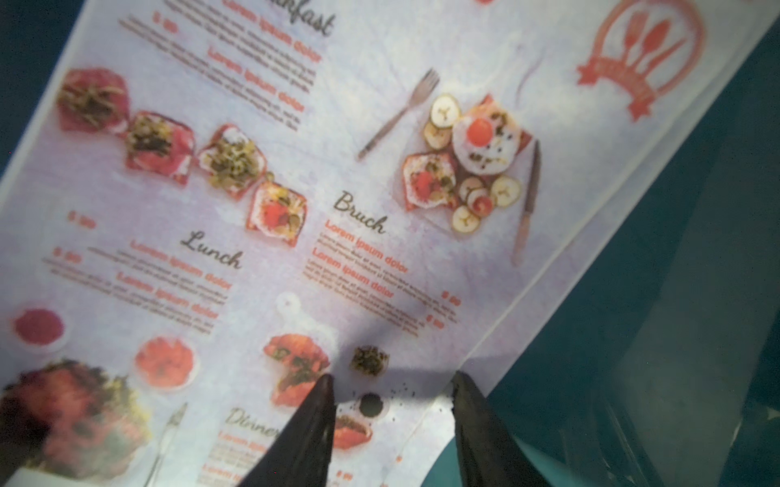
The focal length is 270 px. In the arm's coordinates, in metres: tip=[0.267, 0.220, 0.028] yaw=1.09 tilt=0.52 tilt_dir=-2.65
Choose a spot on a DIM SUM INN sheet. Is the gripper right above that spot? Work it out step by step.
DIM SUM INN sheet: at (234, 252)
Where the gripper would land: (393, 392)
Gap right in the image ≈ -0.037 m
Gap up in the image ≈ 0.049 m
Image right, in the arm's axes = (cos(yaw), sin(yaw)) = (cos(1.09), sin(1.09)) = (0.462, 0.887)
Image up, in the arm's axes = (-sin(yaw), cos(yaw)) = (-0.887, 0.462)
Move = gap right × image right + gap up × image up = -0.037 × (0.462, 0.887) + 0.049 × (-0.887, 0.462) = (-0.061, -0.010) m
Target = tip + move = (0.267, 0.220) + (-0.061, -0.010) = (0.206, 0.210) m
Distance to move = √((-0.061)² + (-0.010)²) = 0.062 m
Lined up (within 0.02 m)? 0.062 ≥ 0.02, so no
